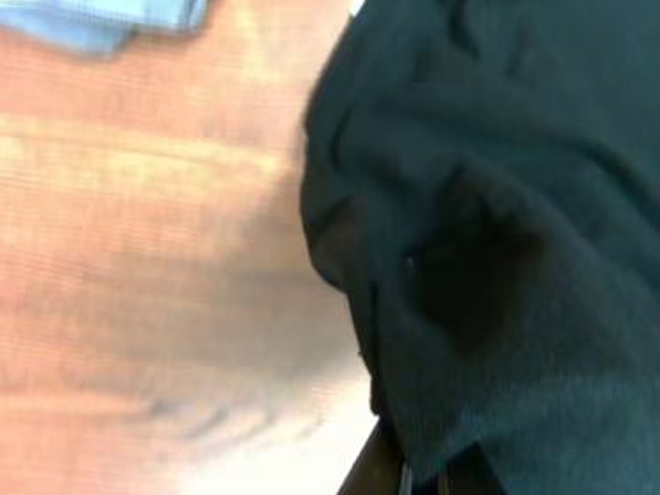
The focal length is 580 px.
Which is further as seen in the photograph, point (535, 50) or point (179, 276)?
point (179, 276)

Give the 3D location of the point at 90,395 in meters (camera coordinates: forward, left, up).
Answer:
(0.384, 0.143, -0.090)

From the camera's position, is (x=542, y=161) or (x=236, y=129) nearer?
(x=542, y=161)

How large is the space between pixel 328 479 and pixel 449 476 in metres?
0.336

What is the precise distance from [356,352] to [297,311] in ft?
0.149

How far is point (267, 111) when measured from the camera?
1.179 ft

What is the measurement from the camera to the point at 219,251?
37.0 centimetres

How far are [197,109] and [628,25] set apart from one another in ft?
0.877

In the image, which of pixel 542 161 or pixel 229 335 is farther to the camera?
pixel 229 335

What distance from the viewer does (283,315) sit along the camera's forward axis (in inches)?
14.67

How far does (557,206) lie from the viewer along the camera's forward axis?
0.322 m

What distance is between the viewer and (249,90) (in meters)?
0.358

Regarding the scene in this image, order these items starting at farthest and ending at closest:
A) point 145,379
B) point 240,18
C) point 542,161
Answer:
point 145,379 → point 240,18 → point 542,161

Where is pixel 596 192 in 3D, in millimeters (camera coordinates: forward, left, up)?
(323, -157, 33)

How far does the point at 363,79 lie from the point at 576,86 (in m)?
0.128

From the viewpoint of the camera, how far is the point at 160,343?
0.378 meters

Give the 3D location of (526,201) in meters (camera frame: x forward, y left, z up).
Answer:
(0.306, -0.108, 0.025)

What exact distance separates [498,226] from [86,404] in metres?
0.271

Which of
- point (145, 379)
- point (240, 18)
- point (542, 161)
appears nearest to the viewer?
point (542, 161)

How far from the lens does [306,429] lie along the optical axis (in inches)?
14.91

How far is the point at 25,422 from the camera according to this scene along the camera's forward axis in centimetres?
38.8

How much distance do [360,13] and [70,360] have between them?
0.273 meters

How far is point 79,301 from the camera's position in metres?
0.378
